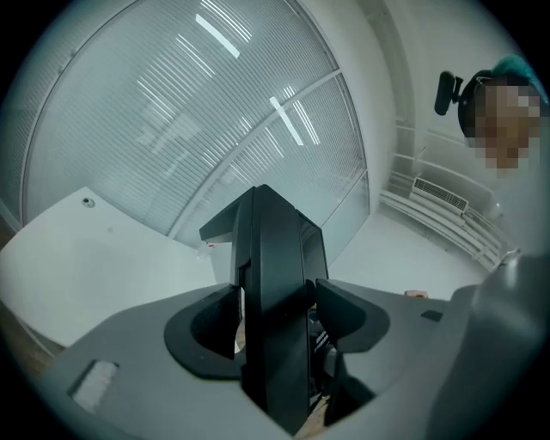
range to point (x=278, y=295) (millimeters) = 95
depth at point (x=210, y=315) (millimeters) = 60
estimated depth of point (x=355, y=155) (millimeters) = 1178
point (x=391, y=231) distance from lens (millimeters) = 1955
